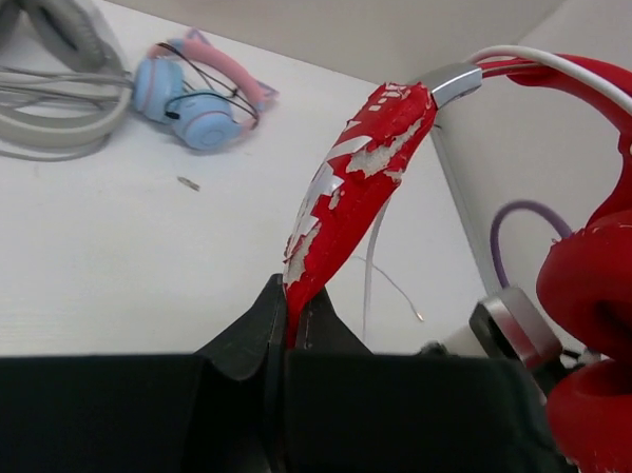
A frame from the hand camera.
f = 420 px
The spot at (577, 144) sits 749 mm from the camera.
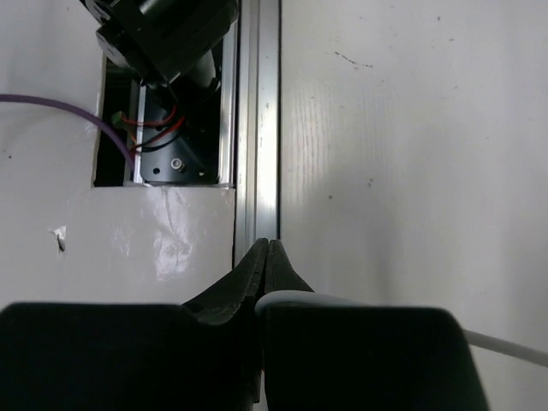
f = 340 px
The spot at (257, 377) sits 60 mm from the camera.
